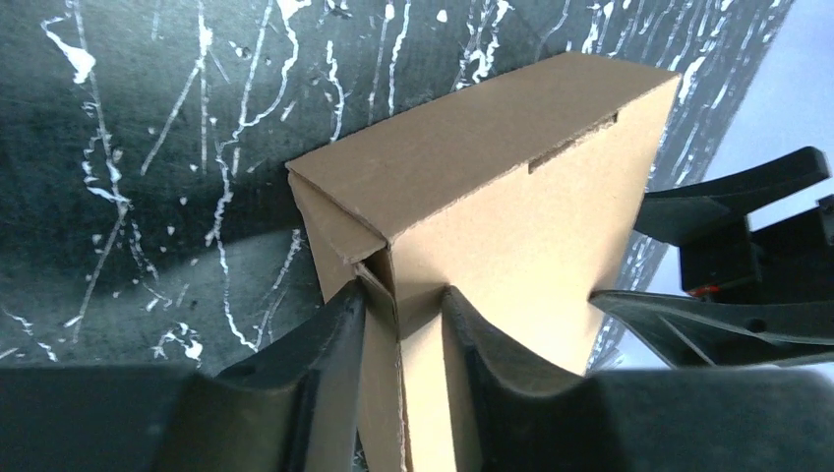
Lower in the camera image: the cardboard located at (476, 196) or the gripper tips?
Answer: the gripper tips
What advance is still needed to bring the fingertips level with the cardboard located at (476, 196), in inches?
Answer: 0.5
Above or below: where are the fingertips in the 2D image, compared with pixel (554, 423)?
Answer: above
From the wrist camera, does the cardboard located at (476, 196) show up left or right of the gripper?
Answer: right
